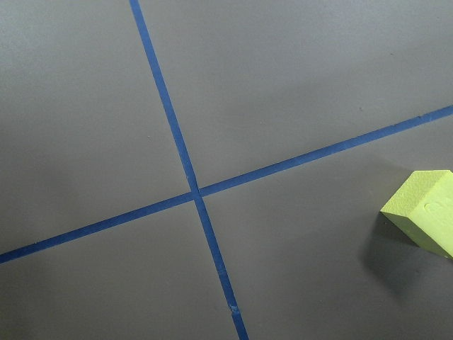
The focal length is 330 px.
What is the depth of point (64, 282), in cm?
36.7
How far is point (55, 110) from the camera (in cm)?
37.2
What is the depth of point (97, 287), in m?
0.367
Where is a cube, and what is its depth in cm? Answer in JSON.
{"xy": [419, 208], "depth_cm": 30.7}
